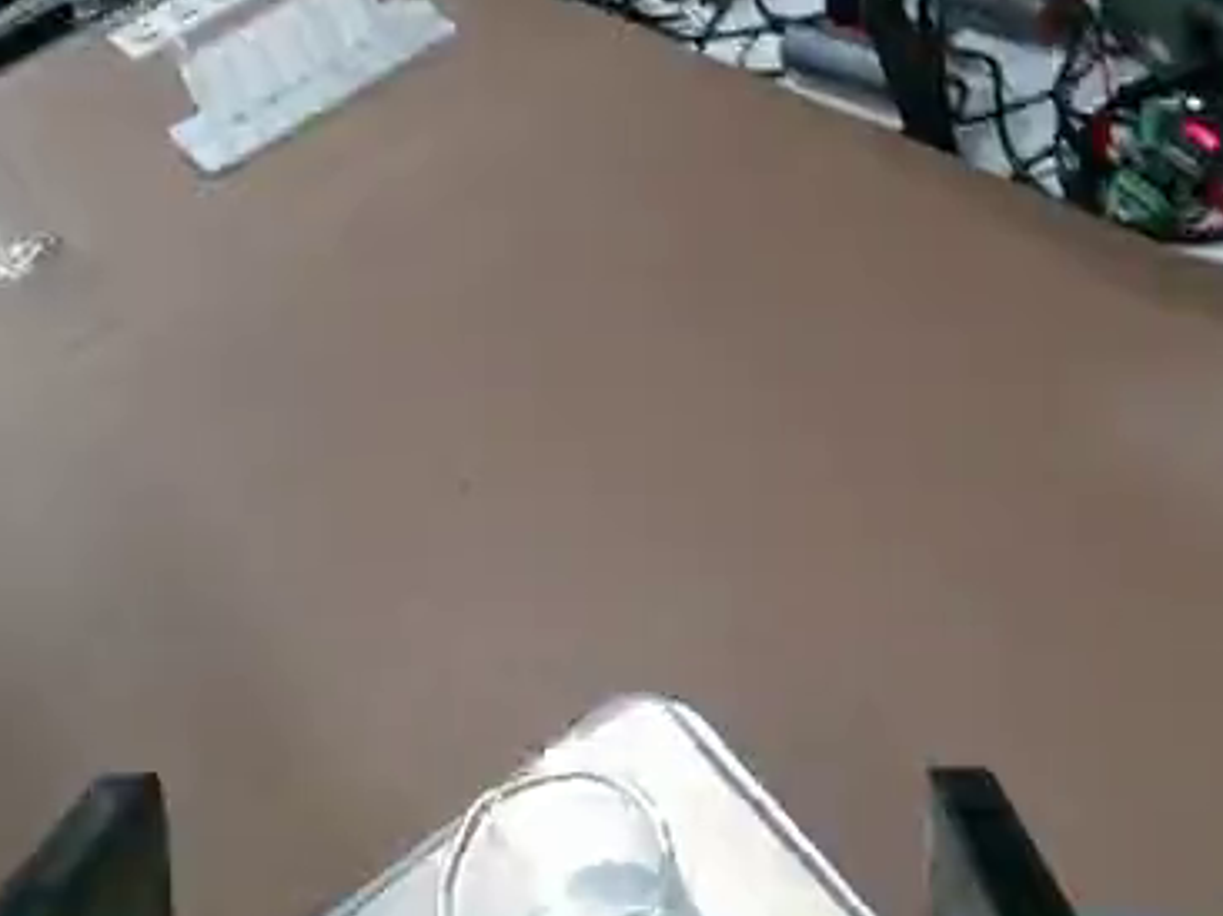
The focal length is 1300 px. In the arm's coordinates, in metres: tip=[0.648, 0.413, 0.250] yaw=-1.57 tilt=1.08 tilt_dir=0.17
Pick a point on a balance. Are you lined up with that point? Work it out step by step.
Balance: at (810, 900)
Spot straight below the gripper: below the image
Gap right in the image ≈ -0.007 m
Gap up in the image ≈ 0.097 m
Image right, in the arm's axes = (cos(yaw), sin(yaw)) = (cos(-1.57), sin(-1.57)) = (0.001, -1.000)
Image up, in the arm's axes = (-sin(yaw), cos(yaw)) = (1.000, 0.001)
Move = gap right × image right + gap up × image up = -0.007 × (0.001, -1.000) + 0.097 × (1.000, 0.001) = (0.097, 0.007) m
Target = tip + move = (0.648, 0.413) + (0.097, 0.007) = (0.745, 0.420) m
Length of the move = √(0.097² + 0.007²) = 0.097 m
Lined up (within 0.02 m)? 0.097 ≥ 0.02, so no
